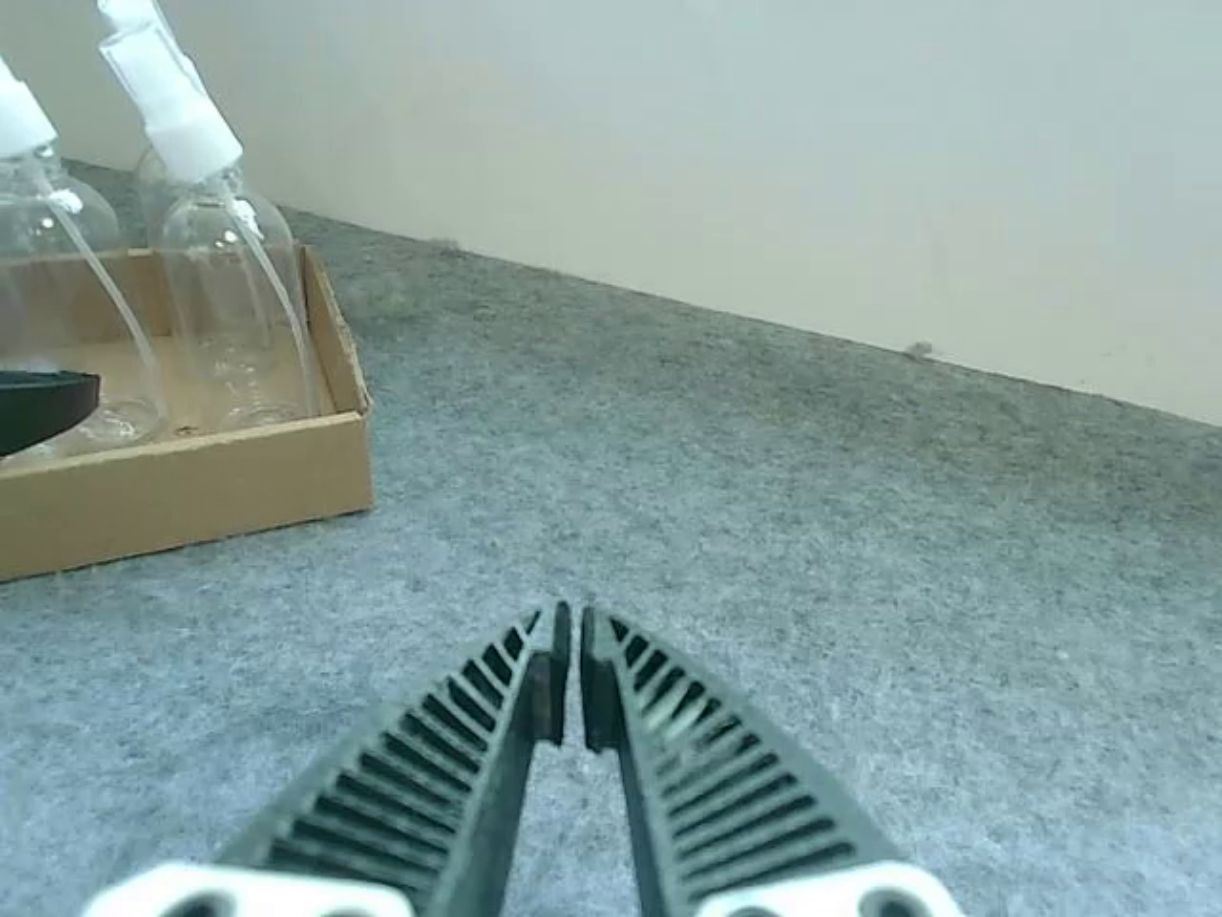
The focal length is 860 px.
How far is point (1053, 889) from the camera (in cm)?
22.1
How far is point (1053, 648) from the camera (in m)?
0.29
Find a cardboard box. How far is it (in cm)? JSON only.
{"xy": [176, 491], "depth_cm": 27.4}
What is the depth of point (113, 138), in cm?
54.0
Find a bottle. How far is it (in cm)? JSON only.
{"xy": [222, 239], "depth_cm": 28.4}
